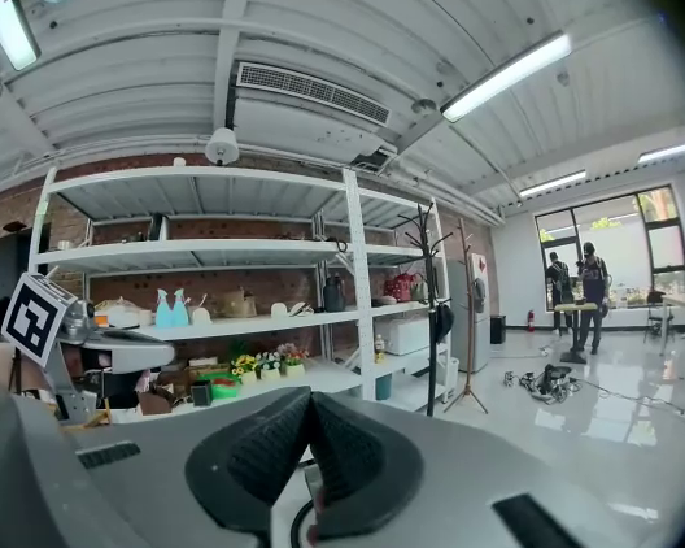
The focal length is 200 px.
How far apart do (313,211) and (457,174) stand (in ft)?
8.846

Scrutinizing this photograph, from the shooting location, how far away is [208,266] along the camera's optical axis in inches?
50.09

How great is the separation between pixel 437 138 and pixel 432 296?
2.044 m

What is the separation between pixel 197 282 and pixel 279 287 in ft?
2.197

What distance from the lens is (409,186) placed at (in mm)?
2442

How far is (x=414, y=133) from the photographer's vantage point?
1.898m

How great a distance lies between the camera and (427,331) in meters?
1.634

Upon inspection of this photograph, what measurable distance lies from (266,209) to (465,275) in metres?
2.344

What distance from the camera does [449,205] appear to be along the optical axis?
316.4 centimetres

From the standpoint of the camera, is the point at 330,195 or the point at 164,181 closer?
the point at 164,181

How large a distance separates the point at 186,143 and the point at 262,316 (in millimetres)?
1630

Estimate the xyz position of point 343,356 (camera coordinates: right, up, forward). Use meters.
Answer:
(0.016, -0.724, 1.634)

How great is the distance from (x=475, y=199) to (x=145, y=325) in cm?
489.6

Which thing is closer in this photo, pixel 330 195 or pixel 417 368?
pixel 330 195

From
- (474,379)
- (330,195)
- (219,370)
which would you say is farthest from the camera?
(474,379)

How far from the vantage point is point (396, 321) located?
1.559m

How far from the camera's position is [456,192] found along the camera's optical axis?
2711mm

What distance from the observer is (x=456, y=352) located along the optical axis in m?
2.349

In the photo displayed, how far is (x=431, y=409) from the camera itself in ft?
4.033

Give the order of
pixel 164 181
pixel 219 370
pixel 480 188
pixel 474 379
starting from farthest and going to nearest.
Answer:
pixel 480 188
pixel 474 379
pixel 219 370
pixel 164 181

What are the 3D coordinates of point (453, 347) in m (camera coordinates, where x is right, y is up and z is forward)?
(1.510, -0.945, 2.382)

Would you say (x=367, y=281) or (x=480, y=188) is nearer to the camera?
(x=367, y=281)

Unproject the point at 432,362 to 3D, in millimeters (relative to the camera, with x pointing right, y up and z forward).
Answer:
(662, -621, 1279)
